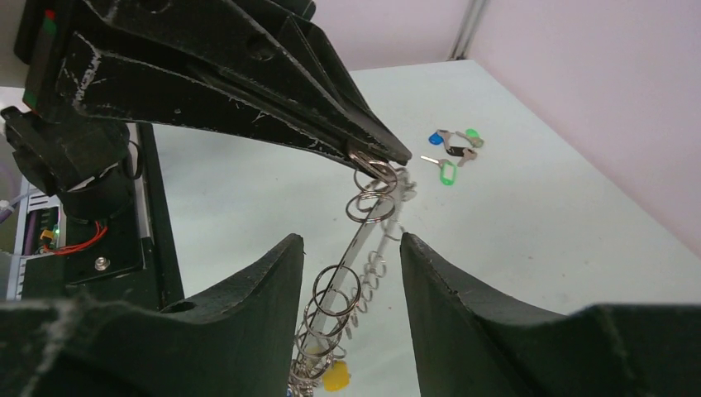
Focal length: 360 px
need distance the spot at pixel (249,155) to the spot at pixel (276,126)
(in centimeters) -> 41.3 cm
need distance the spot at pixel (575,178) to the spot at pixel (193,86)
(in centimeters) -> 67.0 cm
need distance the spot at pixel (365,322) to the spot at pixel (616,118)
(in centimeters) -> 56.0 cm
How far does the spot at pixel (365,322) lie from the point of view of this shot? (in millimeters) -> 392 mm
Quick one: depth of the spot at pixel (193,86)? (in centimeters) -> 11.2 cm
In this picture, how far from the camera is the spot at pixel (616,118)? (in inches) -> 23.8 in
